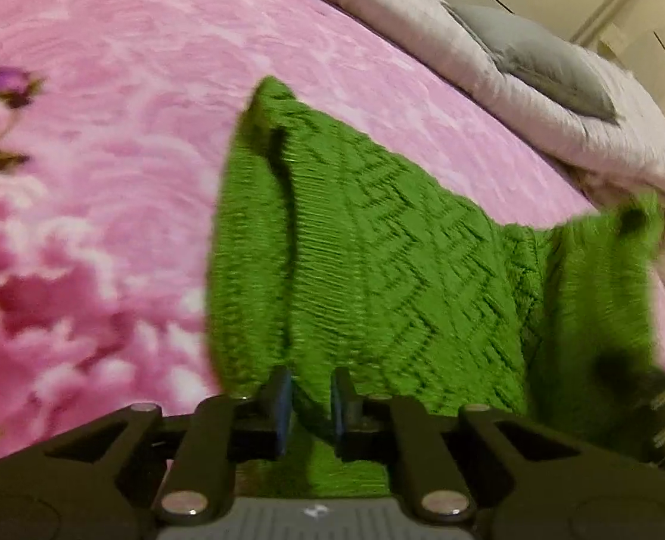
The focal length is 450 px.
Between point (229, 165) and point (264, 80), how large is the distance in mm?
85

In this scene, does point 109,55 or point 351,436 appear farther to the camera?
point 109,55

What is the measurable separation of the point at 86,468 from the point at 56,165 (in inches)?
7.27

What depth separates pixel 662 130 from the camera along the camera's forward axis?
101.6cm

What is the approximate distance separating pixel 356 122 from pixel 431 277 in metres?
0.247

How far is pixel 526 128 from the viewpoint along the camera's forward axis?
90.1cm

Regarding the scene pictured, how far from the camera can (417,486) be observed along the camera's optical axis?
0.064 meters

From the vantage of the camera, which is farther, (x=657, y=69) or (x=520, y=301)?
(x=657, y=69)

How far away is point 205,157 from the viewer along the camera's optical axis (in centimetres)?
26.8

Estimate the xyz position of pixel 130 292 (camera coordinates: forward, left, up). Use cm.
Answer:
(17.9, 8.7, -1.0)

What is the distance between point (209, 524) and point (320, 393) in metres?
0.123

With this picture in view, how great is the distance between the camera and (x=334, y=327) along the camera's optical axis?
20.2cm

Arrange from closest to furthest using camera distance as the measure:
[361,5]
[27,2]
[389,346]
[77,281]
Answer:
[77,281] → [389,346] → [27,2] → [361,5]

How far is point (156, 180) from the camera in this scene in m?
0.230

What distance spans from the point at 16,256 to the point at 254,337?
0.108 m

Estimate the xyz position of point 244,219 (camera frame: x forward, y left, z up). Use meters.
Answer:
(0.227, 0.045, 0.026)

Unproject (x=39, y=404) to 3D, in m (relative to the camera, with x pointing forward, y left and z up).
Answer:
(0.130, 0.105, -0.049)

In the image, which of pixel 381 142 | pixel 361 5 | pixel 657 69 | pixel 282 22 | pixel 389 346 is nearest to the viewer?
pixel 389 346

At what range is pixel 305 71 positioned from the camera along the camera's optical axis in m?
0.472

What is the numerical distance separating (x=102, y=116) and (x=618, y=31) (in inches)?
99.61

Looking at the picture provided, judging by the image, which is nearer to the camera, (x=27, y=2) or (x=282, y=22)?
(x=27, y=2)

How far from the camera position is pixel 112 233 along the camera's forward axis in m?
0.190

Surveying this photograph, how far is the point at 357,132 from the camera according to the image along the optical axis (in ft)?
1.107
